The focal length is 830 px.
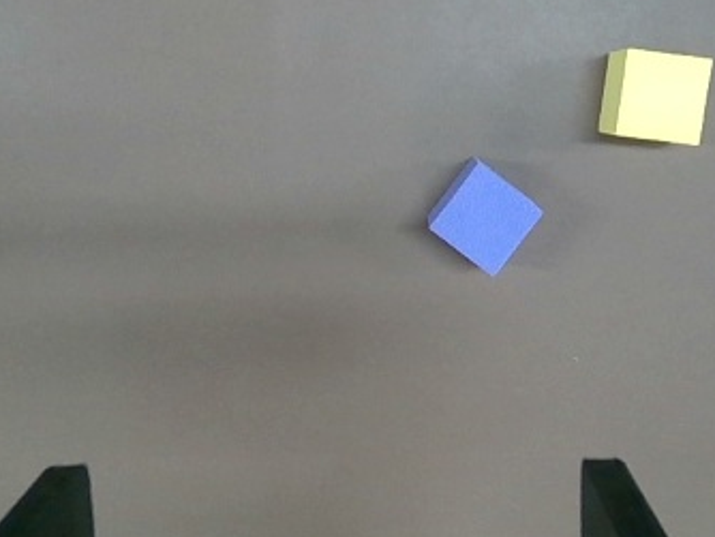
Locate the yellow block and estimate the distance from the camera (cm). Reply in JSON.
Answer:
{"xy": [656, 95], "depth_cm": 56.3}

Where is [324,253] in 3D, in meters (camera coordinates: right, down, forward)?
(-0.026, -0.013, 0.667)

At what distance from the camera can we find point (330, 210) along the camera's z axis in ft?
2.164

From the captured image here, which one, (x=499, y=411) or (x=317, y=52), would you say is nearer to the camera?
(x=317, y=52)

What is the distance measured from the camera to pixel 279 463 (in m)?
0.708

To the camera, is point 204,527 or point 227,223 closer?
point 227,223

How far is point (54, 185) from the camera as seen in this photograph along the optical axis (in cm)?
67.3

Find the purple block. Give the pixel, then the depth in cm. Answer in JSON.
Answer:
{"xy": [484, 217], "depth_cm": 59.1}

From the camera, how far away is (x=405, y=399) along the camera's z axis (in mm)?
688

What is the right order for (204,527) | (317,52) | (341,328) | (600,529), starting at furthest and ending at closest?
(204,527) → (341,328) → (317,52) → (600,529)

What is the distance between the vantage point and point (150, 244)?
67.7 centimetres

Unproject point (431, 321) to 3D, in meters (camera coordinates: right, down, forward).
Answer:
(0.060, 0.042, 0.673)

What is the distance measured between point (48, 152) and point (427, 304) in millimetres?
327

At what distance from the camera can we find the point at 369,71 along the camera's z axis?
634mm

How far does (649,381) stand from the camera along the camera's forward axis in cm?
67.0

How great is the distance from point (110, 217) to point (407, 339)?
259mm

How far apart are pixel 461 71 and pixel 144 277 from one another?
0.303m

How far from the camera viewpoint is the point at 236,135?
0.653 meters

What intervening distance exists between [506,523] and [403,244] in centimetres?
24.8
